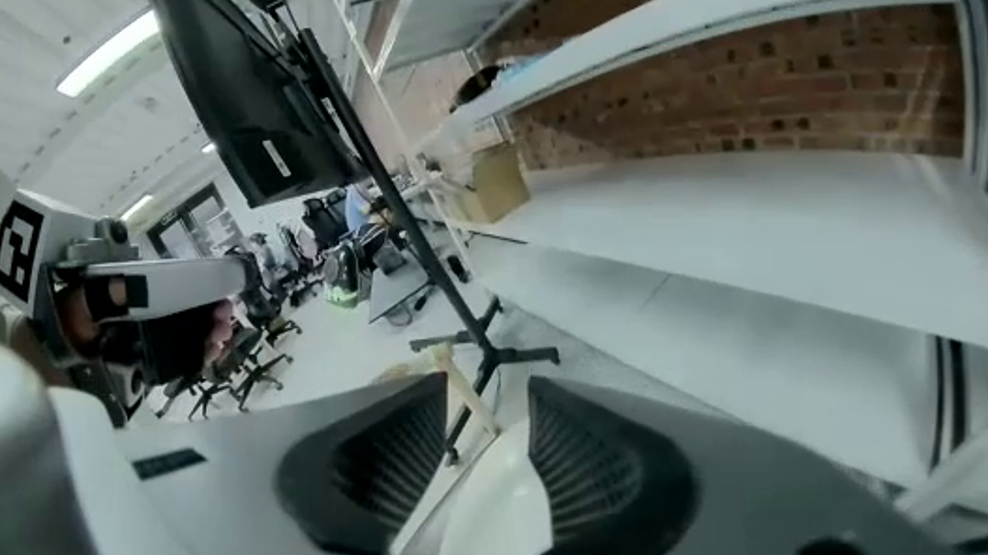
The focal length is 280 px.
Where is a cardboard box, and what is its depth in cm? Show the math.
Location: (495, 179)
Opposite edges: (475, 154), (495, 220)
Size in pixels = √((495 − 475)² + (220 − 154)²) = 69 px
Real size ≈ 26.3 cm
Distance from the camera = focal length × real size ÷ size in pixels = 280 × 26.3 ÷ 69 = 106.7 cm
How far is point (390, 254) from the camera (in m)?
1.105
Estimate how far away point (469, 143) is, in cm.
215.9
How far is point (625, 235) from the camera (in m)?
0.630
